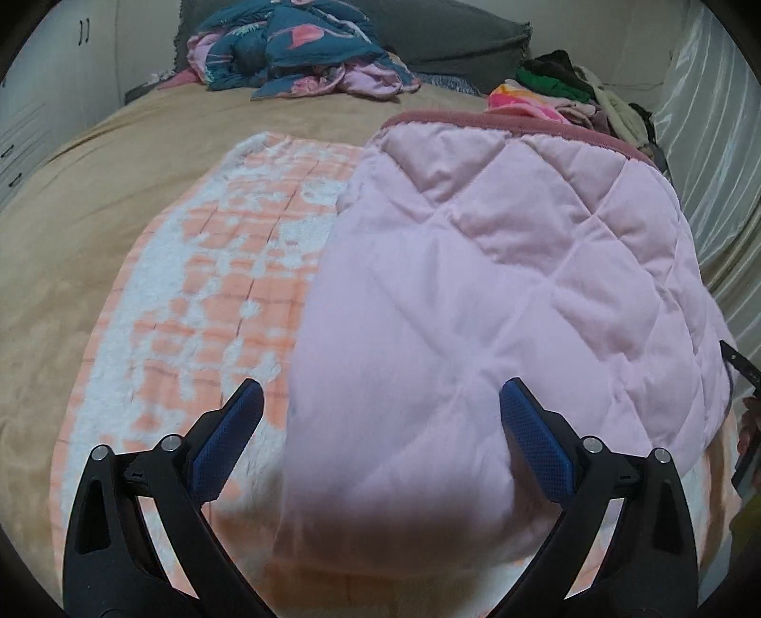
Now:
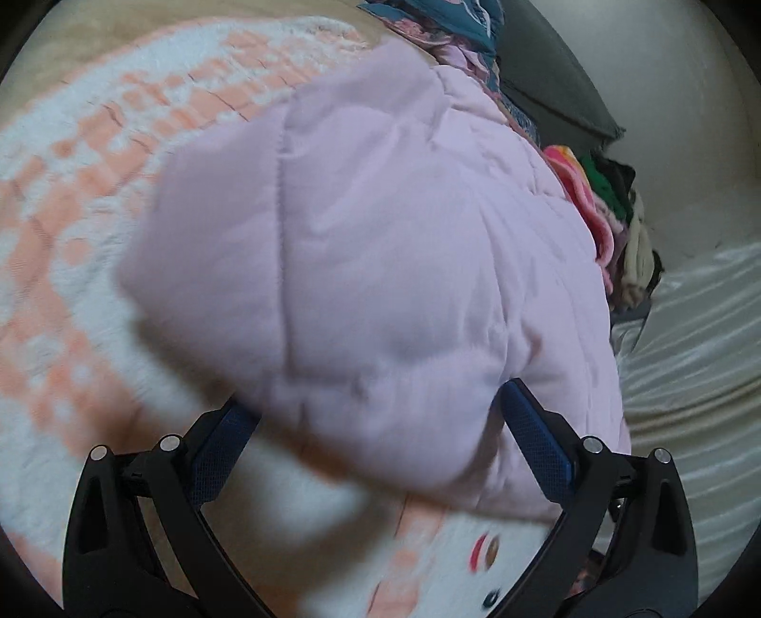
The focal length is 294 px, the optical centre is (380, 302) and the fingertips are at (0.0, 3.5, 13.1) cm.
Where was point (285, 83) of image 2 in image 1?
[264, 239]
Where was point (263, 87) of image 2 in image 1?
[251, 257]
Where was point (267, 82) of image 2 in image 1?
[249, 250]
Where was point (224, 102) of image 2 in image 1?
[235, 297]
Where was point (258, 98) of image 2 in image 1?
[255, 271]
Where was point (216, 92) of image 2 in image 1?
[221, 292]
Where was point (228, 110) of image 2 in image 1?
[243, 302]
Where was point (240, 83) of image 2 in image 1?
[231, 267]
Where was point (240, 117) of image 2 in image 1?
[259, 301]
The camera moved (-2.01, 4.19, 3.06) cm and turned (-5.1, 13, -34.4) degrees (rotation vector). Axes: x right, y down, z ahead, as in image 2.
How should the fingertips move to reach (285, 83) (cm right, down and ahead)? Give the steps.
Match in image 1: (264, 239)
Lens distortion: too large to triangulate
Depth by eye ~ 19.2 cm
Right of the camera ~ -8.2 cm
Down from the camera ~ -19.0 cm
From the fingertips = (right, down, depth) - fingertips = (-8.2, -19.0, 19.2) - (0.0, 3.5, 13.1) = (-8.2, -22.5, 6.1) cm
Between the fingers? no
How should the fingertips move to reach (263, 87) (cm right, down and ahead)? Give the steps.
Match in image 1: (251, 257)
Lens distortion: too large to triangulate
Depth by eye ~ 17.5 cm
Right of the camera ~ -9.4 cm
Down from the camera ~ -17.3 cm
From the fingertips = (right, down, depth) - fingertips = (-9.4, -17.3, 17.5) - (0.0, 3.5, 13.1) = (-9.4, -20.8, 4.4) cm
Between the fingers? no
